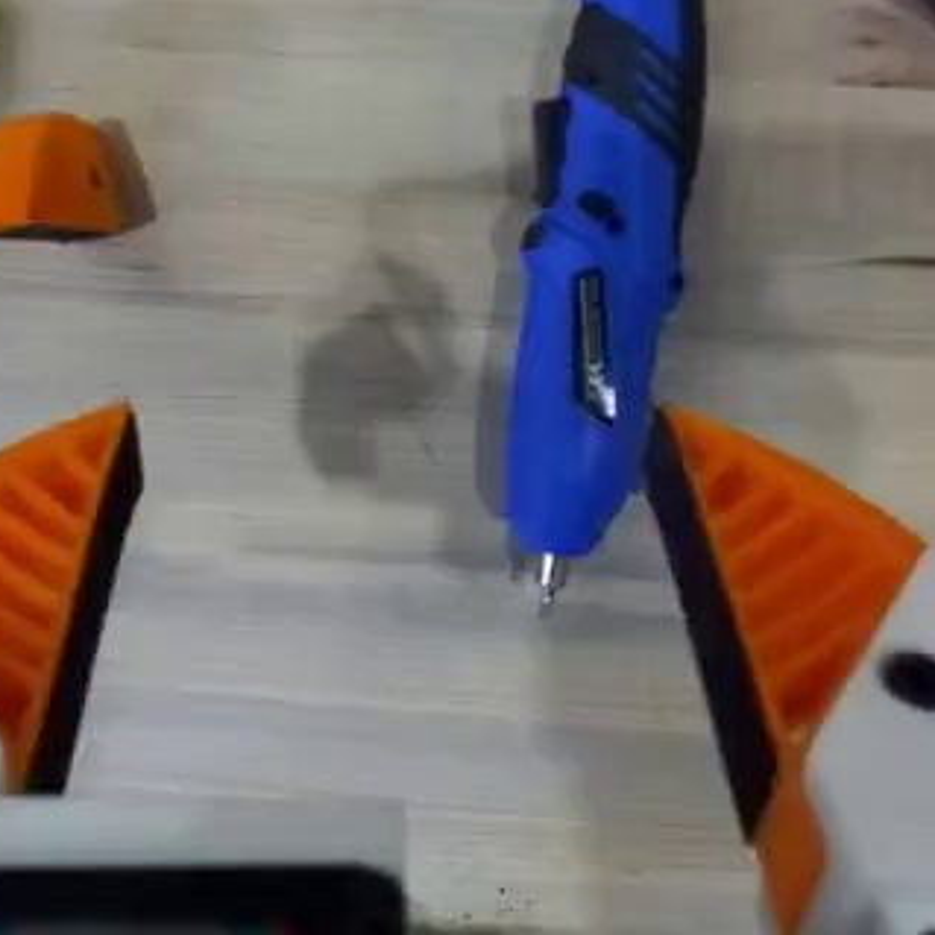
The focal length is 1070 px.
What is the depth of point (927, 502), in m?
0.384
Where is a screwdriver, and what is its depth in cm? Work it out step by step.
Position in the image: (605, 265)
Opposite edges: (519, 257), (682, 278)
Apparent size = sqrt((682 - 519)^2 + (278 - 257)^2) = 164 px
Physical size ≈ 5.3 cm
Distance = focal length * physical size / apparent size = 1070 * 5.3 / 164 = 34.6 cm
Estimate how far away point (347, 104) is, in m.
0.377
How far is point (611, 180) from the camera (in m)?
0.338
